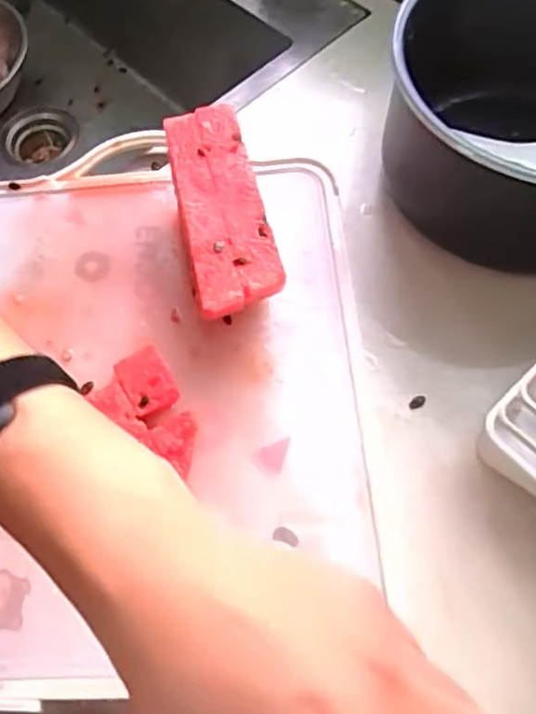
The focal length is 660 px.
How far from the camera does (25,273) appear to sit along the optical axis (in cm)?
50.2

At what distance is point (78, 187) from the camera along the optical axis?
540 millimetres

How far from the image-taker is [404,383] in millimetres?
482

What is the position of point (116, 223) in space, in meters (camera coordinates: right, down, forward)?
(-0.126, -0.111, 0.522)

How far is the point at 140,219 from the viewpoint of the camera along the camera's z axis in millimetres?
522

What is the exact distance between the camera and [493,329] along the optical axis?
0.496 meters

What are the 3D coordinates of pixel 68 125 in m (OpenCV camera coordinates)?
(-0.280, -0.325, 0.872)

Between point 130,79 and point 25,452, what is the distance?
813mm

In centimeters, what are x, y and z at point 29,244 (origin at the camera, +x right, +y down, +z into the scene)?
(-19.5, -9.3, 51.2)

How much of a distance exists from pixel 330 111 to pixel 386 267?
0.172 metres

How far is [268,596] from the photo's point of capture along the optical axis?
23.6cm

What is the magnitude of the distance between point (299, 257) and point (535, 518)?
232mm

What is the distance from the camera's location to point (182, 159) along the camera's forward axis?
0.453 m

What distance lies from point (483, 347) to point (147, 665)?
1.139 feet

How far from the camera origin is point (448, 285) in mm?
518

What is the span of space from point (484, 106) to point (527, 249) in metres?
0.161

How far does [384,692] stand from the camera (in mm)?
221

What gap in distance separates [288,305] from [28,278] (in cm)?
20.3
